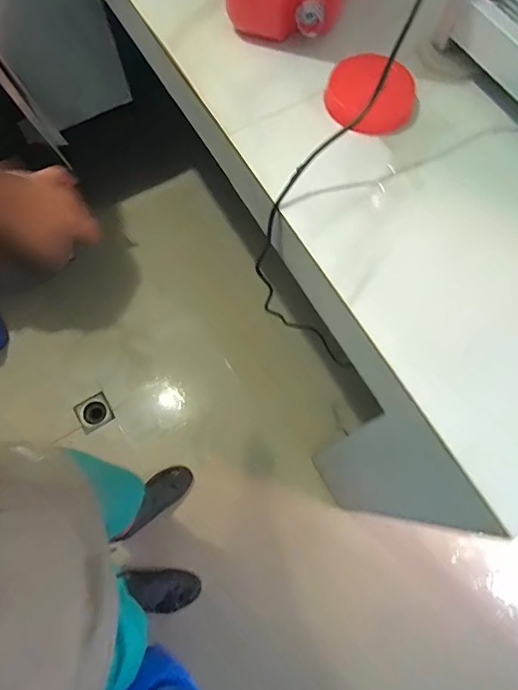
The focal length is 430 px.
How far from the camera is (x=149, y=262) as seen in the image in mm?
1456

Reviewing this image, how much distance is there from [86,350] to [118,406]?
0.265 metres

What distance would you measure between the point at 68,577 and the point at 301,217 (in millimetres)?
491

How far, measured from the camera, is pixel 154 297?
150.3cm

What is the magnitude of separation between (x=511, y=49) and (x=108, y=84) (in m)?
0.944

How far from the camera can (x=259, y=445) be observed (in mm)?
1473

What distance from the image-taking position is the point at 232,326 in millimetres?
1551

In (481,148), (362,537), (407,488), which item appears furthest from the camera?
(362,537)

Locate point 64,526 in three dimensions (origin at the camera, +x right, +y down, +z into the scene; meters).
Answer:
(-0.216, 0.202, 0.474)

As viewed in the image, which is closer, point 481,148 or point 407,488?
point 481,148

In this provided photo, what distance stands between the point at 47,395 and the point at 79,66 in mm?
1004

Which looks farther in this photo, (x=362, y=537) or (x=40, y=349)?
(x=40, y=349)

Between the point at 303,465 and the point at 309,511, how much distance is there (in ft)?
0.460

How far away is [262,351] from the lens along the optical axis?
154.6 centimetres

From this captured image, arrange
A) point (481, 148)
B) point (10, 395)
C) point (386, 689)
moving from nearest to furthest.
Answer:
point (481, 148) → point (386, 689) → point (10, 395)

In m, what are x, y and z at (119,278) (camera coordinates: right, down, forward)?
(-0.477, -0.229, 1.461)

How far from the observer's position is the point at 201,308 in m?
1.537

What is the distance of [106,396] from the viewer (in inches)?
54.19

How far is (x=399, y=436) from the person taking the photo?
0.974m

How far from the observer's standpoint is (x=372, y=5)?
2.586 feet

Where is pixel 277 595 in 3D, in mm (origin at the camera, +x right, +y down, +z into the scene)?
(55, 740, 1261)

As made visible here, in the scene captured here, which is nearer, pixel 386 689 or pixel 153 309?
pixel 386 689

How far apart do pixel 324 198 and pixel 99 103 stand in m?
0.960
